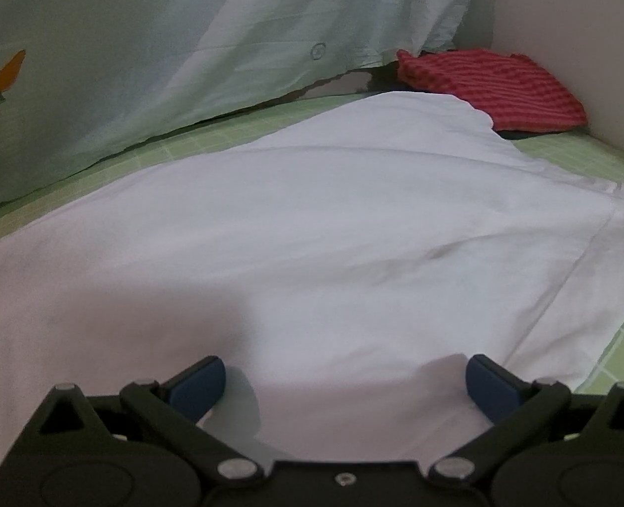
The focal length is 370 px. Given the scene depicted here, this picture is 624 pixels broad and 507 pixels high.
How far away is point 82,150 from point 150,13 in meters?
0.185

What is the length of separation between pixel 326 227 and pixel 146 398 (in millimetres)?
141

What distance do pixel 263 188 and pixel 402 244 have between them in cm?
8.8

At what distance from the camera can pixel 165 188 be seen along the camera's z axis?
0.220m

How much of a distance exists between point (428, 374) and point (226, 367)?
82mm

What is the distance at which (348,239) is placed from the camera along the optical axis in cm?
19.9

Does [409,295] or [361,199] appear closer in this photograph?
[409,295]

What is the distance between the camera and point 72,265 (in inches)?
7.61

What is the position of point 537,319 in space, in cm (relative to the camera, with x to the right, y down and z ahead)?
(10.8, 3.2, 15.2)

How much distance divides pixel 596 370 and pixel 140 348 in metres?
0.223

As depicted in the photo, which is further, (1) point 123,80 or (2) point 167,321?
(1) point 123,80

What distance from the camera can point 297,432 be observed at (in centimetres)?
12.4

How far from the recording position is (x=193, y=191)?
21.8 centimetres

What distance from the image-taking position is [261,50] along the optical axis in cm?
43.2

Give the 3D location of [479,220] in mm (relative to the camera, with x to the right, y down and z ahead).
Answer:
(103, -21, 211)

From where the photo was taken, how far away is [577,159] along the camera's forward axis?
14.26 inches

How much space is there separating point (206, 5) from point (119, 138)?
19.6 cm

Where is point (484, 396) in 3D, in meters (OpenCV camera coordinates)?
(0.057, 0.048, 0.106)

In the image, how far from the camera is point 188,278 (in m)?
0.181

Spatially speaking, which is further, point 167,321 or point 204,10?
point 204,10

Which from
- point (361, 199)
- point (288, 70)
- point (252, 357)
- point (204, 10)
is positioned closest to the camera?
point (252, 357)

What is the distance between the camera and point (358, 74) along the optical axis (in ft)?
1.823

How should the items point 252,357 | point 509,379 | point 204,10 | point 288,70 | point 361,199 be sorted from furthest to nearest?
point 288,70 → point 204,10 → point 361,199 → point 252,357 → point 509,379
